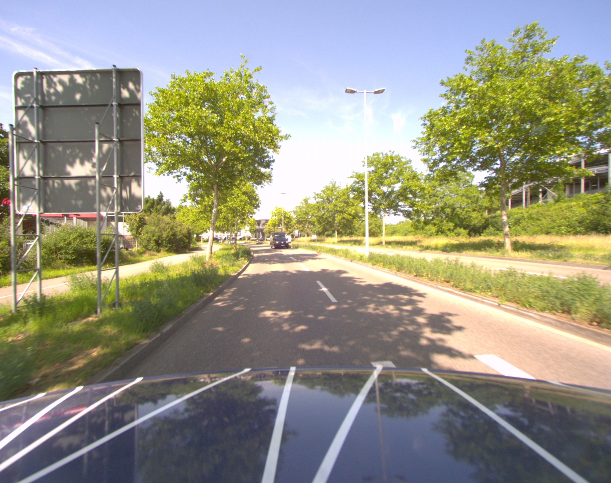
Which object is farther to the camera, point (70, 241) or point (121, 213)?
point (70, 241)

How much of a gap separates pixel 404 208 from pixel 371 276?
1003 inches

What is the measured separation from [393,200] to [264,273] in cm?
2373

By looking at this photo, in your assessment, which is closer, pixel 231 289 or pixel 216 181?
pixel 231 289

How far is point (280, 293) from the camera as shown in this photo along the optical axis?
779 cm

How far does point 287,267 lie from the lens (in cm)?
1494

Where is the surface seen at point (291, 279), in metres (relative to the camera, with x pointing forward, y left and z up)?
(10.52, 0.64, -1.55)

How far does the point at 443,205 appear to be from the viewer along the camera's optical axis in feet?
147

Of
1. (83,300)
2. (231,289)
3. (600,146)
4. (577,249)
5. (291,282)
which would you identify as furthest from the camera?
(577,249)

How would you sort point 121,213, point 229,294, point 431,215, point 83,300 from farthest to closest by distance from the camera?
point 431,215 > point 229,294 > point 83,300 > point 121,213

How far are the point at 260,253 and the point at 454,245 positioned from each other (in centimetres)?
2107

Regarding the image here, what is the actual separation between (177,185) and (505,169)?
67.2ft

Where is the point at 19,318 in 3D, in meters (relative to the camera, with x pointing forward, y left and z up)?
(5.17, 6.13, -1.64)

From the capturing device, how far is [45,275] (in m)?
10.8

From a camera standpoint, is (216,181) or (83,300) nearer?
(83,300)

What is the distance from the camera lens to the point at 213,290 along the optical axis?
24.3 feet

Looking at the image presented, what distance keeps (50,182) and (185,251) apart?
26.5m

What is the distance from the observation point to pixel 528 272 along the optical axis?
11.1m

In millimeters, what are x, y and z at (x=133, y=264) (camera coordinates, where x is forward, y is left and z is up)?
(16981, 11844, -1579)

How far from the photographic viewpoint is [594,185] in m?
74.7

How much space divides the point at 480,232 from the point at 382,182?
2695 centimetres

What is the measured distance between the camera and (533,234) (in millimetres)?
33132

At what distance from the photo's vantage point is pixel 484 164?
59.2 ft
